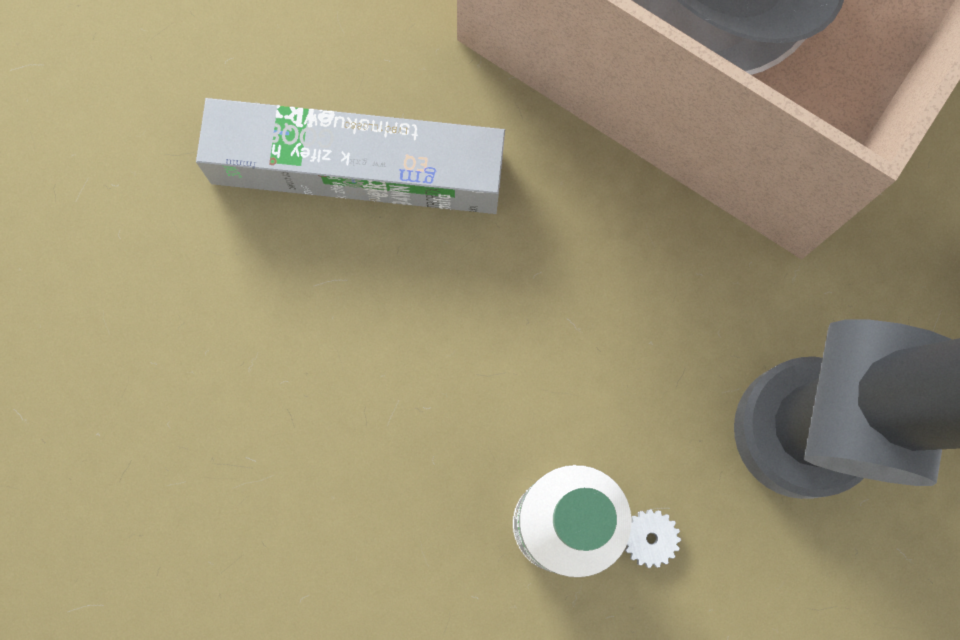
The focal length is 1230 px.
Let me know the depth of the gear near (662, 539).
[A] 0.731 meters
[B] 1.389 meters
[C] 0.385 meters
A
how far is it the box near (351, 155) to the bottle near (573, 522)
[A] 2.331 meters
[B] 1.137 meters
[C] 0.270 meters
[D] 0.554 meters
C
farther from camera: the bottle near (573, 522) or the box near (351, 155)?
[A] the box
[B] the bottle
A
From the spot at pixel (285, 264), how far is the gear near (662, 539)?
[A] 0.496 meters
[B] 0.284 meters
B
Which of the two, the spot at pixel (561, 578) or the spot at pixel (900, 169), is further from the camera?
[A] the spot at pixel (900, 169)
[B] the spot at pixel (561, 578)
B
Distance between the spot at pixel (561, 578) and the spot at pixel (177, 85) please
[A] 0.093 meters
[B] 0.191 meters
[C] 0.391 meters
C
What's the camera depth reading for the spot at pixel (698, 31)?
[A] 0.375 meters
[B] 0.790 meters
B
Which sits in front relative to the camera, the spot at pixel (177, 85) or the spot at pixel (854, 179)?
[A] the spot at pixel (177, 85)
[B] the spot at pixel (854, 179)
B
